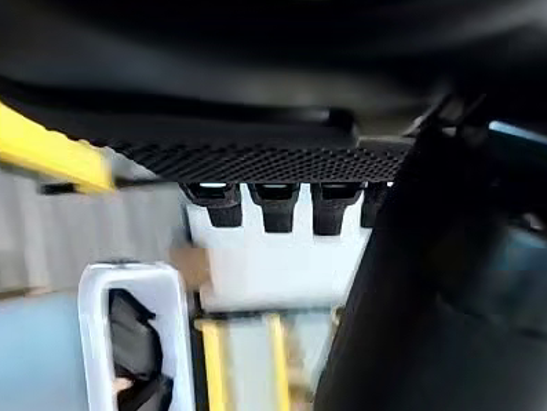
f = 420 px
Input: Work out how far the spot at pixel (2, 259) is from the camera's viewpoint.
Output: The z-distance from the camera to the spot at pixel (2, 259) is 101 centimeters.
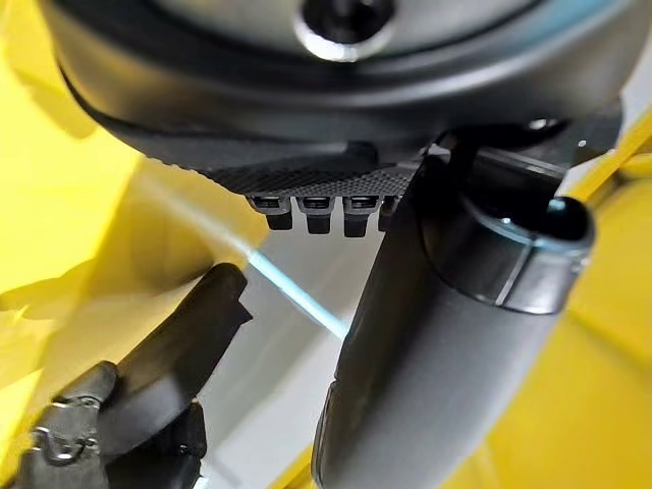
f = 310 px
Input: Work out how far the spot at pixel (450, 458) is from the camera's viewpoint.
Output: The z-distance from the camera to the spot at pixel (450, 458) is 8 centimeters.
